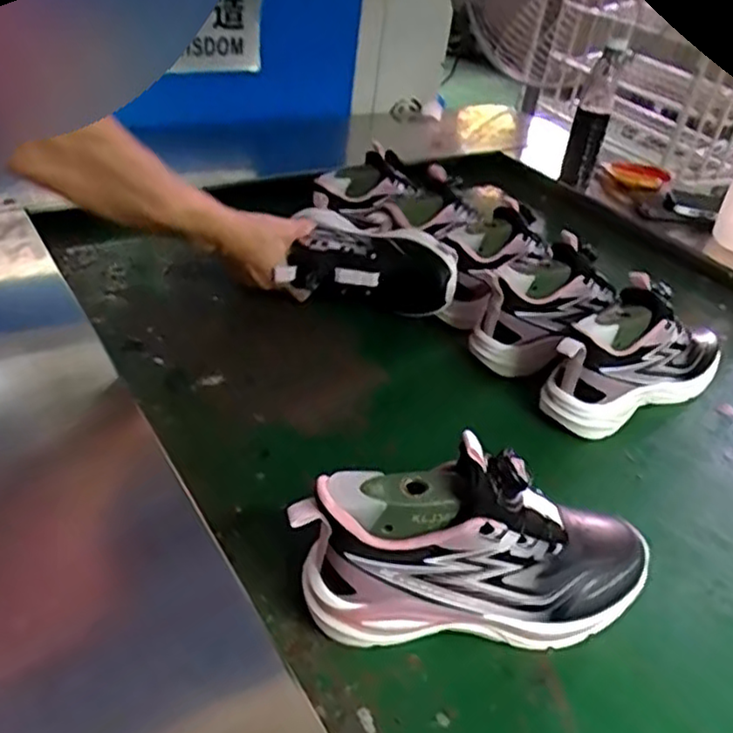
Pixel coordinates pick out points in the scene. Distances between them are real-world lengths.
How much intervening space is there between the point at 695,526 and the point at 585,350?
0.17m

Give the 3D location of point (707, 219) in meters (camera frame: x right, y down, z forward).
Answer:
(0.487, -0.210, 0.990)

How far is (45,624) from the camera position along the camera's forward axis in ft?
2.73

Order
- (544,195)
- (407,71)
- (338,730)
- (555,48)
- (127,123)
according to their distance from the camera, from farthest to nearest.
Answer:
1. (555,48)
2. (407,71)
3. (544,195)
4. (127,123)
5. (338,730)

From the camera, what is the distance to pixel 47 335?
3.559ft

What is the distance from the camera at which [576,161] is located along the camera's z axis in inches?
42.18

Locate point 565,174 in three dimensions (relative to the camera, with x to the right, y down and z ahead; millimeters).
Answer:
(310, -299, 1078)

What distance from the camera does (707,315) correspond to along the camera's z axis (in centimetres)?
85.1

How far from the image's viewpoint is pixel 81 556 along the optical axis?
0.81 m

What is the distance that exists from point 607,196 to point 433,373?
56.1 centimetres

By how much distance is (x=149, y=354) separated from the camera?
2.259 ft

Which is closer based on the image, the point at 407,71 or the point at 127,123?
the point at 127,123

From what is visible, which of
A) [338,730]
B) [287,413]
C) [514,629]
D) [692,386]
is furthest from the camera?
[692,386]

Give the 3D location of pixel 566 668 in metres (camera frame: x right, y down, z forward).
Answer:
(0.134, 0.203, 0.465)

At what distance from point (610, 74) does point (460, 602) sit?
0.86 metres

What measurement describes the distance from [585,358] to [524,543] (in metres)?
0.24

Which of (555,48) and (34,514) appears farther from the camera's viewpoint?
(555,48)

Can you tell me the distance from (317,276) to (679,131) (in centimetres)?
204.7

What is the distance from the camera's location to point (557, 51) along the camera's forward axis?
2.50m

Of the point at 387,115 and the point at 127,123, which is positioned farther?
the point at 387,115

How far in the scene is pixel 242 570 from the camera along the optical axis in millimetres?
492

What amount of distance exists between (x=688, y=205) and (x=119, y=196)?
77.6 cm

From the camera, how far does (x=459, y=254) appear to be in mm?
744
